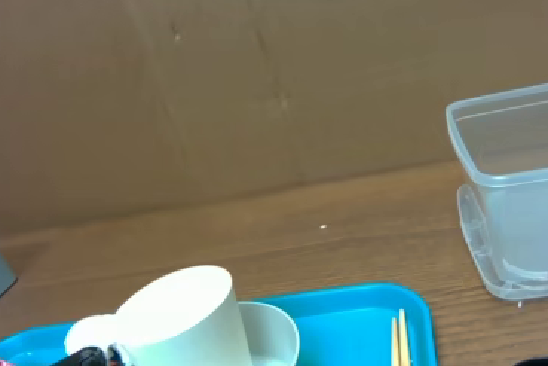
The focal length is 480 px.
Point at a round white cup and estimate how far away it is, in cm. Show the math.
Pixel: (180, 326)
Opposite edges: (133, 364), (244, 335)
Span in the image = √((244 - 133)² + (364 - 335)²) = 115 px
Actual span ≈ 6.7 cm
Distance from the camera = focal length × actual span / span in the image = 480 × 6.7 / 115 = 28.0 cm
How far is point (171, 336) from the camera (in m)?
0.271
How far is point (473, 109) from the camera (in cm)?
46.0
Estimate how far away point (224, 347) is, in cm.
29.5
